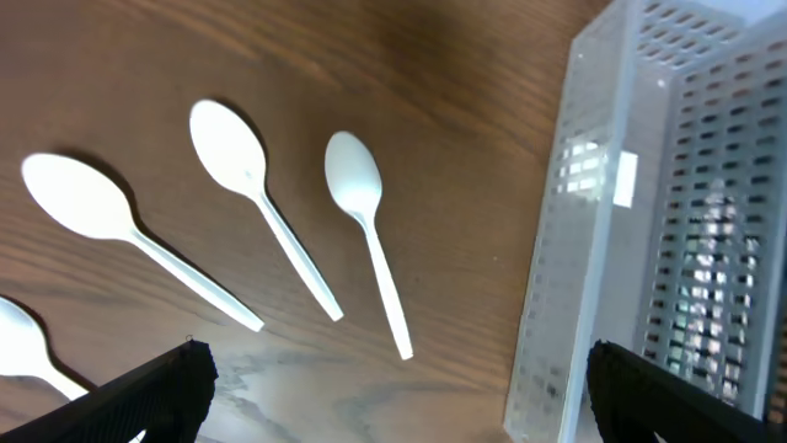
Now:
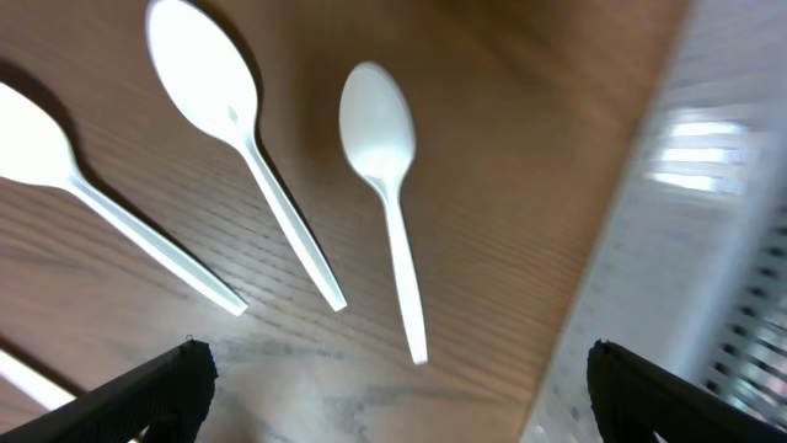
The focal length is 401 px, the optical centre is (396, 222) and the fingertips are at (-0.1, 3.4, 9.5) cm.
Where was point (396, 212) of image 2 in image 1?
[374, 237]
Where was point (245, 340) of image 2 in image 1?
[262, 353]
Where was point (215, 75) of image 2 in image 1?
[236, 148]
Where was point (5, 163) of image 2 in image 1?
[84, 224]
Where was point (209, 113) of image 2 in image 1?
[231, 175]
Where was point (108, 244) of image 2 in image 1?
[155, 282]
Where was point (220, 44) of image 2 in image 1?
[239, 127]
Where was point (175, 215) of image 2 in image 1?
[206, 255]
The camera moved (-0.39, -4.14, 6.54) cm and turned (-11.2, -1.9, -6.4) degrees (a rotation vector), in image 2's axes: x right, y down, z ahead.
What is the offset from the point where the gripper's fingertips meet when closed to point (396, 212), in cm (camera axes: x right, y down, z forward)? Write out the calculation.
Match in image 1: (374, 237)
Lens distortion: small
Without the rotation = (374, 237) rotated by (11.2, 1.9, 6.4) degrees = (390, 156)
Parallax in y = 156 - 212 = -56 px
Pixels from centre = 156 - 222 = -66 px
Depth = (focal length × move down - pixels from centre × move ahead) / parallax = (401 × (-4.14) - (-66) × 6.54) / (-56) = (-1660.14 - (-431.64)) / (-56) = -1228.5 / (-56) = 21.9 cm
Right of the camera = (x - centre x) × depth / focal length = (396 - 396) × 21.9 / 401 = 0.0 cm
Down from the camera = (y - centre y) × depth / focal length = (212 - 222) × 21.9 / 401 = -0.5 cm
From the fingertips = (right, down, depth) - fingertips = (0.0, -0.5, 21.9) - (-0.1, 3.4, 9.5) = (0.1, -3.9, 12.4) cm
Between the fingers? no
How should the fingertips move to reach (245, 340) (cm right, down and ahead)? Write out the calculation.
Match in image 1: (262, 353)
Lens distortion: small
Without the rotation = (262, 353) rotated by (11.2, 1.9, 6.4) degrees = (273, 256)
Parallax in y = 256 - 340 = -84 px
Pixels from centre = 256 - 222 = 34 px
Depth = (focal length × move down - pixels from centre × move ahead) / parallax = (401 × (-4.14) - 34 × 6.54) / (-84) = (-1660.14 - 222.36) / (-84) = -1882.5 / (-84) = 22.4 cm
Right of the camera = (x - centre x) × depth / focal length = (245 - 396) × 22.4 / 401 = -8.4 cm
Down from the camera = (y - centre y) × depth / focal length = (340 - 222) × 22.4 / 401 = 6.6 cm
From the fingertips = (right, down, depth) - fingertips = (-8.4, 6.6, 22.4) - (-0.1, 3.4, 9.5) = (-8.3, 3.2, 12.9) cm
Between the fingers? no
